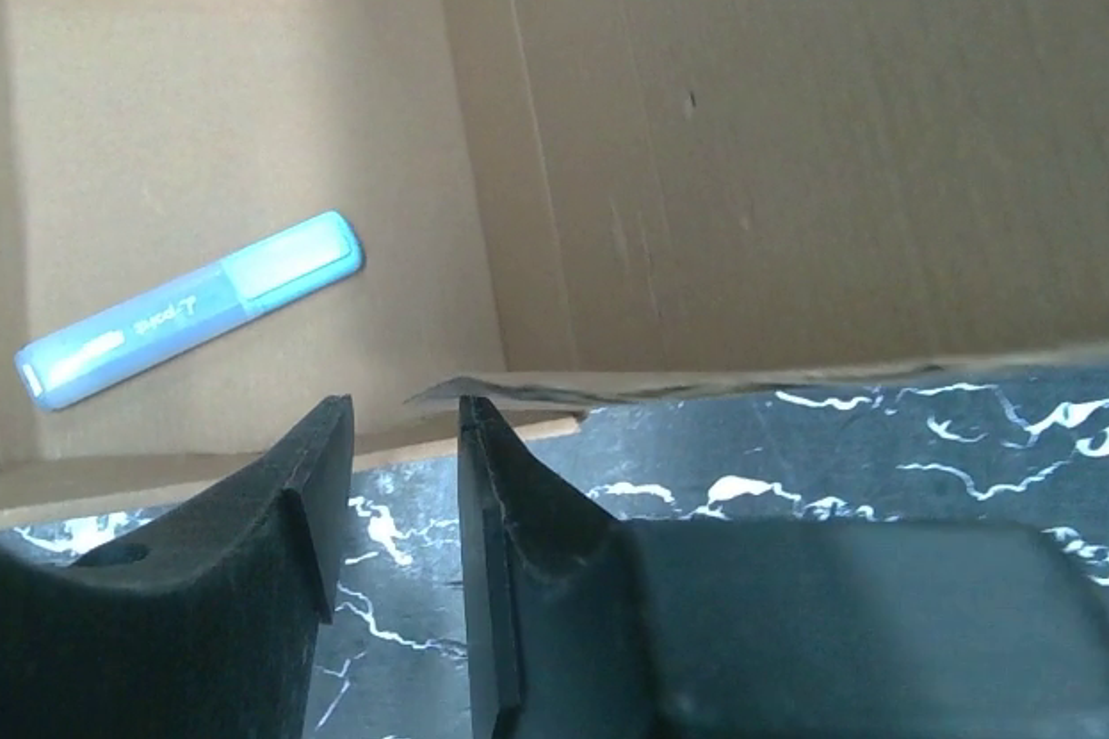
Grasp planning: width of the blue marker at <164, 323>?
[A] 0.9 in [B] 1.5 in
[A] 0.9 in

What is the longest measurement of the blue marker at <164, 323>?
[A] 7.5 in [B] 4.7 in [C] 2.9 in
[B] 4.7 in

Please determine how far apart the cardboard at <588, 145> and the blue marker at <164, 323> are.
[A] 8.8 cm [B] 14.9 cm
[B] 14.9 cm

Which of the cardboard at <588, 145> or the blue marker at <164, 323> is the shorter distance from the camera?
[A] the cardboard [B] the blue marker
[A] the cardboard

